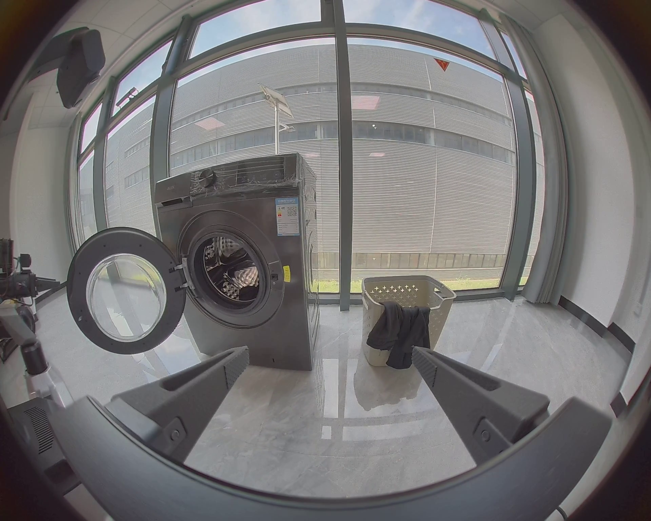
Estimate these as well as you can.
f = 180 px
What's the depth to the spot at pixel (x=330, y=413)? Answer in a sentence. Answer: Seen from the camera, the spot at pixel (x=330, y=413) lies at a depth of 517 millimeters.
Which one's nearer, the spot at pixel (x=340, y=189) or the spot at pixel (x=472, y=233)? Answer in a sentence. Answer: Looking at the spot at pixel (x=340, y=189) and the spot at pixel (x=472, y=233), what sits nearer the lens is the spot at pixel (x=340, y=189).
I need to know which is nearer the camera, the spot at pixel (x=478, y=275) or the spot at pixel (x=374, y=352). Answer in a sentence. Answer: The spot at pixel (x=478, y=275) and the spot at pixel (x=374, y=352) differ in depth, and the closer of them is the spot at pixel (x=374, y=352).
